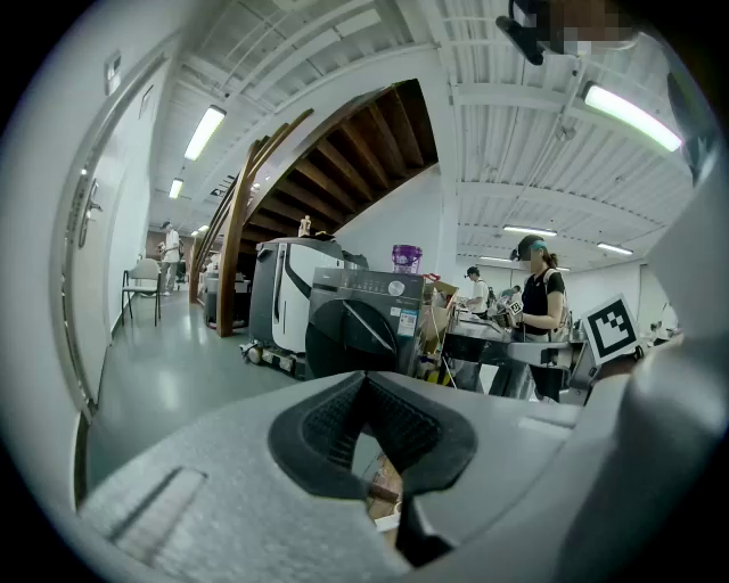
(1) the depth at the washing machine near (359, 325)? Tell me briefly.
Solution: The camera is 2.3 feet from the washing machine near (359, 325).
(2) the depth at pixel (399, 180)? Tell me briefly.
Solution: The camera is 6.8 feet from pixel (399, 180).
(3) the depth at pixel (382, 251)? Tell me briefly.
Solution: The camera is 7.3 feet from pixel (382, 251).
